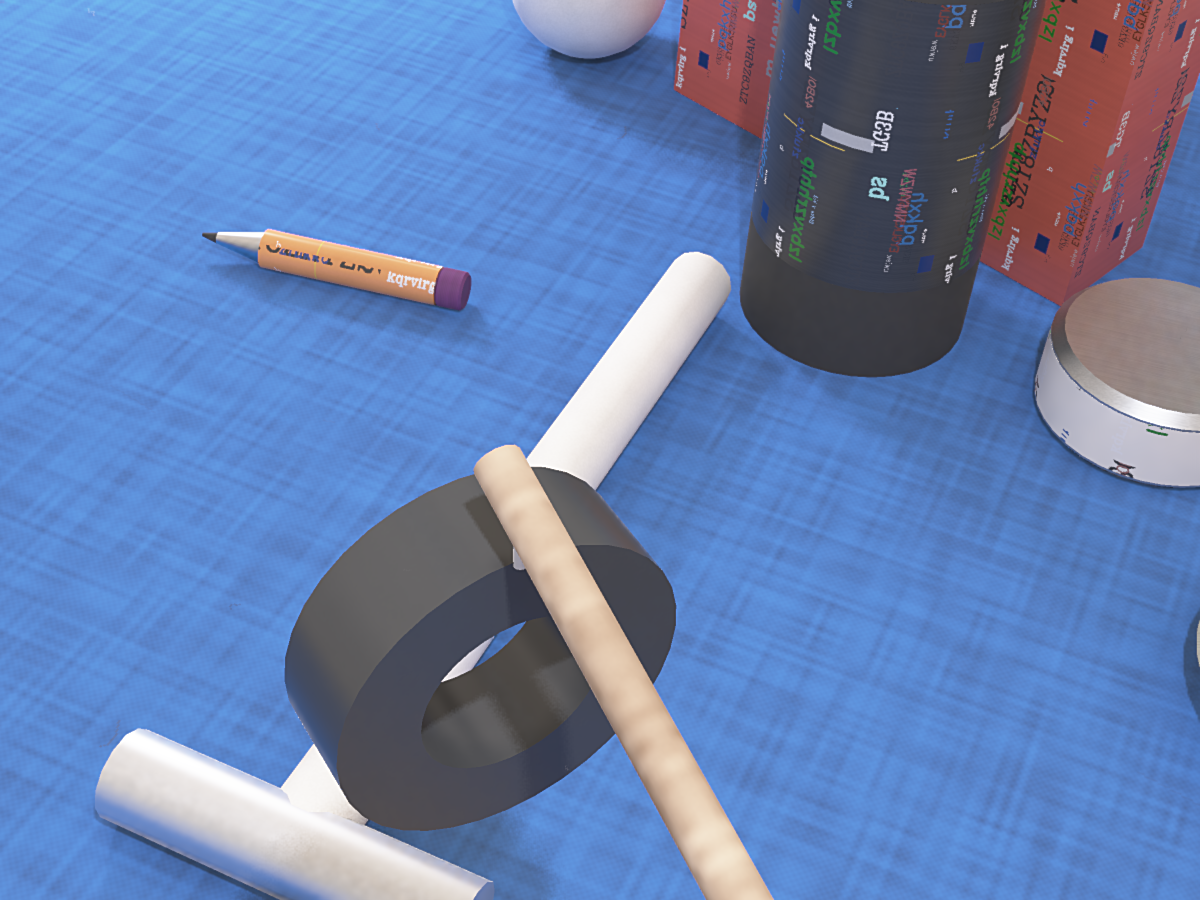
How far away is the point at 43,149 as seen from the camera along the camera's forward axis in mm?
753

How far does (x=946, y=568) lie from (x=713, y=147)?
25.7 cm

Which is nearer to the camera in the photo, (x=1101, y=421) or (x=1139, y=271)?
(x=1101, y=421)

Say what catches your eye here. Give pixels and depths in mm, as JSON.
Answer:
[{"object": "marker", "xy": [350, 266], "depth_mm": 688}]

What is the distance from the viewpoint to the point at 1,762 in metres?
0.525

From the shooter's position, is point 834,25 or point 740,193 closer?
point 834,25

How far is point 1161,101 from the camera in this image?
2.235 feet

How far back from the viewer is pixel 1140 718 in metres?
0.565

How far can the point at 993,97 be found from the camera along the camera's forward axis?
0.606 m

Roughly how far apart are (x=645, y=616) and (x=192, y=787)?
244 millimetres

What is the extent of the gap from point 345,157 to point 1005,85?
0.949 ft

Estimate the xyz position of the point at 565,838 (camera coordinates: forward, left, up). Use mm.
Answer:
(518, 10, -111)

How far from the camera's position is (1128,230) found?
728 millimetres

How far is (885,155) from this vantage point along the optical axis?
2.011 ft

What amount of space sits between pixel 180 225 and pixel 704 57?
0.240 metres

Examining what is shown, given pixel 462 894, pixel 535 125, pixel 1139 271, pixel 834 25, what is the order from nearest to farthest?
pixel 462 894, pixel 834 25, pixel 1139 271, pixel 535 125

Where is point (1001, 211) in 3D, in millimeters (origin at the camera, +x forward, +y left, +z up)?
(717, -159, 94)

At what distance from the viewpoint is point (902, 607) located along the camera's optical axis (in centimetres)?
59.3
